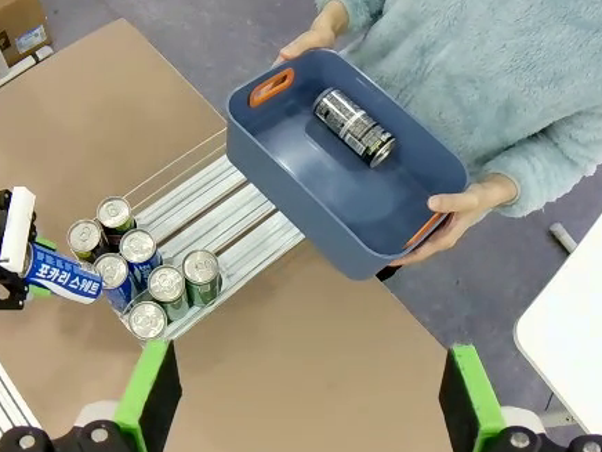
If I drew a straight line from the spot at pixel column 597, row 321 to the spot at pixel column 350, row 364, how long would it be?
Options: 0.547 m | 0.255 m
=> 0.547 m
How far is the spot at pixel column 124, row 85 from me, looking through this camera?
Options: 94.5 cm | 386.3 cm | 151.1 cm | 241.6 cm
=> 94.5 cm
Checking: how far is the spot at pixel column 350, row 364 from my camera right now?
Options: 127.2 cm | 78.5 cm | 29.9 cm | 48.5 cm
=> 78.5 cm
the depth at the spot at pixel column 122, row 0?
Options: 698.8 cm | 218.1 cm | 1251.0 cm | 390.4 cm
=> 218.1 cm
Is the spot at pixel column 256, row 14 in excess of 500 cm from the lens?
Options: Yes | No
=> No
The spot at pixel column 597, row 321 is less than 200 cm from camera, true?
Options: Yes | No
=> Yes
